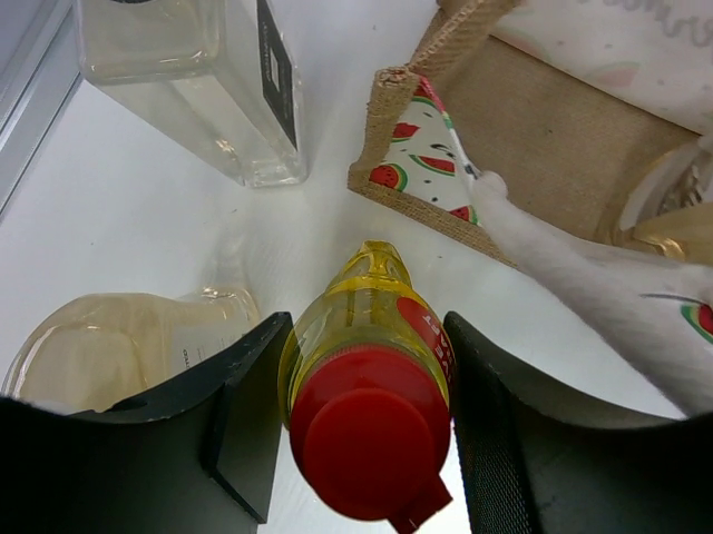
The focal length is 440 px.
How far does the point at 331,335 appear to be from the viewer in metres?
0.10

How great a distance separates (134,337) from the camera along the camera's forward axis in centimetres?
15.1

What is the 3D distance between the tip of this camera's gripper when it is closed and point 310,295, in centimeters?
14.0

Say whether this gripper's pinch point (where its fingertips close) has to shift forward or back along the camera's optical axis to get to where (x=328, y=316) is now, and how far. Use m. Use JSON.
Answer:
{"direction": "back", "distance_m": 0.039}

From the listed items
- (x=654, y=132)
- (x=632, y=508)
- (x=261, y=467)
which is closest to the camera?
(x=632, y=508)

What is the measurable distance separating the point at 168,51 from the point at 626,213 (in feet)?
0.84

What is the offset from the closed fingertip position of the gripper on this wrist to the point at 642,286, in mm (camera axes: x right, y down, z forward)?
(111, -12, 23)

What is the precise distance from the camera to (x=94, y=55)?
12.7 centimetres

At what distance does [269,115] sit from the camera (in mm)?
184

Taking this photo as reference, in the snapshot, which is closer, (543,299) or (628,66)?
(628,66)

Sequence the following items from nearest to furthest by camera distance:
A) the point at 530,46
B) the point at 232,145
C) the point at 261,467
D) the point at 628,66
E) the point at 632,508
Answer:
the point at 632,508 < the point at 261,467 < the point at 232,145 < the point at 628,66 < the point at 530,46

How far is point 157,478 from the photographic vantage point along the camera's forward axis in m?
0.06

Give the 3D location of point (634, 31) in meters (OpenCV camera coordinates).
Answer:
(0.131, -0.114, 0.207)

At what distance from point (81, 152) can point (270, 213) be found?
137 mm

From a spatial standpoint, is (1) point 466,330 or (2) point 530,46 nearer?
(1) point 466,330

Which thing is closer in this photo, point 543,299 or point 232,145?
point 232,145

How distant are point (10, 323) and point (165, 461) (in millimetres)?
314

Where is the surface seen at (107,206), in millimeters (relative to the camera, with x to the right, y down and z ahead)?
(-172, -42, 292)

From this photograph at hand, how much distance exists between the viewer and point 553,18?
221mm

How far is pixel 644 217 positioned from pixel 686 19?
93 millimetres

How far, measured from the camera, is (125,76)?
129mm

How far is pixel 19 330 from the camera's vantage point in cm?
29.2

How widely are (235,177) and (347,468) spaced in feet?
0.69

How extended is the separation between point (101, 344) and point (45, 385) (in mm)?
19

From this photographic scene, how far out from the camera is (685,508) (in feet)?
0.13

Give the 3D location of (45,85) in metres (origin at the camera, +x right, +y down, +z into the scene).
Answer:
(-0.226, -0.130, 0.307)

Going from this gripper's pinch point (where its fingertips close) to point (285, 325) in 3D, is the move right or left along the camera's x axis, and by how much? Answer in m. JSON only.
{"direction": "left", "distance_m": 0.025}
